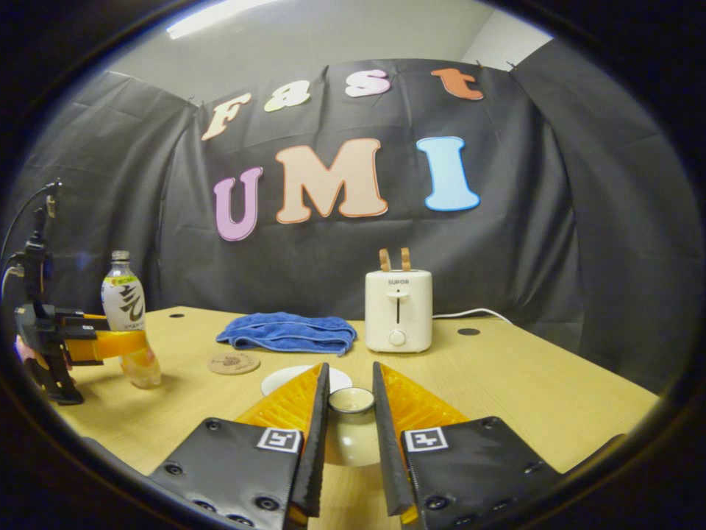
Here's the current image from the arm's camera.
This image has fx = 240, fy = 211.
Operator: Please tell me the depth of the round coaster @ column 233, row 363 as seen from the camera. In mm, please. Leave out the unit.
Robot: 338
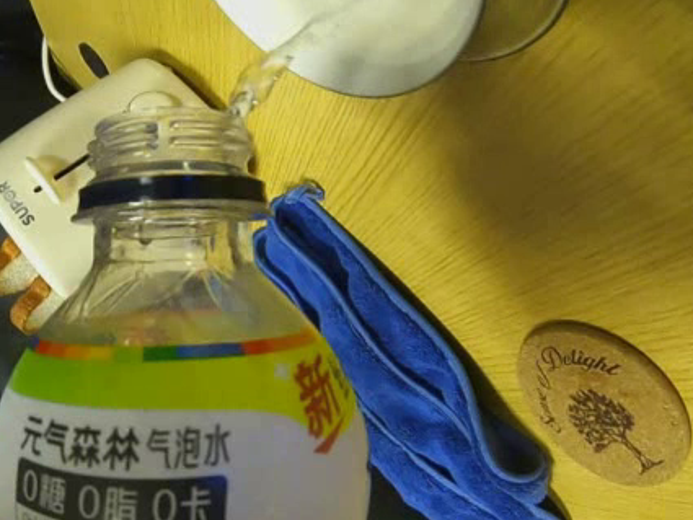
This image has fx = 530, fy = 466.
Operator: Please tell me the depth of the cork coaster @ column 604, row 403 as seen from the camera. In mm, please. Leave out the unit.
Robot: 198
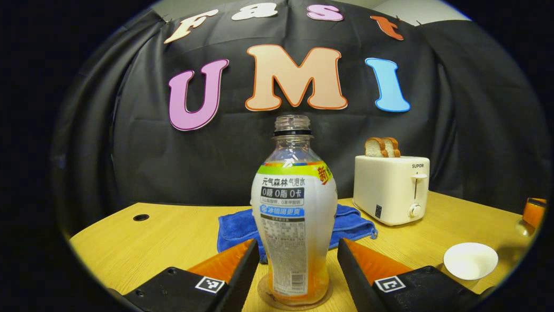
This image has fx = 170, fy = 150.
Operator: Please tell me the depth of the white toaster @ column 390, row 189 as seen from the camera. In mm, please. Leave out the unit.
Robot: 261
